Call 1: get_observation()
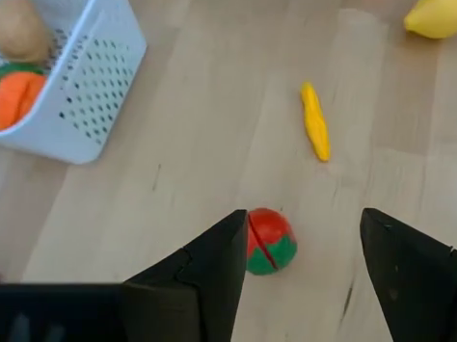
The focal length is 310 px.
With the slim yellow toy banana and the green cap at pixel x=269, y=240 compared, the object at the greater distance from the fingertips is the slim yellow toy banana.
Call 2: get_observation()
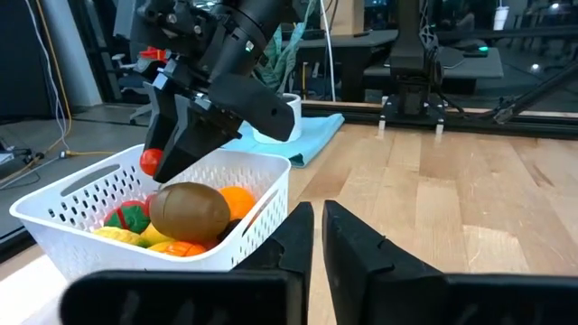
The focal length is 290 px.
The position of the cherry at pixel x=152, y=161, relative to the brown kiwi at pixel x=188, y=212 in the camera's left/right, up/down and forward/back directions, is 4.1 centimetres to the left, 3.8 centimetres up and 2.9 centimetres forward.
